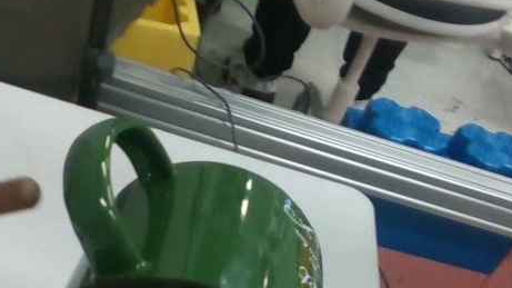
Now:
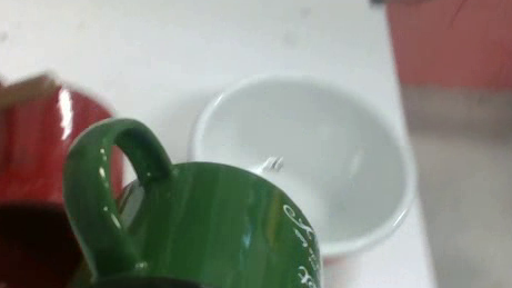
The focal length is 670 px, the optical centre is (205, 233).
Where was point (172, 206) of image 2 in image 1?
moved
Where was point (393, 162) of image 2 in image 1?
out of view
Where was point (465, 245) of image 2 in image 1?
out of view
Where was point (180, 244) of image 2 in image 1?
moved
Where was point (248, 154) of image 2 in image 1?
out of view
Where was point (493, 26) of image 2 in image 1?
out of view
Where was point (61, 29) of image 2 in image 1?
out of view
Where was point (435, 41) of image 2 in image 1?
out of view
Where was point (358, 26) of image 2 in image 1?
out of view
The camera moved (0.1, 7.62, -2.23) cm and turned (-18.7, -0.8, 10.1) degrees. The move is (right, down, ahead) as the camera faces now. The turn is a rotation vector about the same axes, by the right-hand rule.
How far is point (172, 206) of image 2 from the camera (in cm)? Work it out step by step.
In image 1: it moved, so can't triangulate
Depth ≈ 16.1 cm
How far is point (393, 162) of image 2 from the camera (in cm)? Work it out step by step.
In image 1: out of view, so can't triangulate
Depth ≈ 46.0 cm
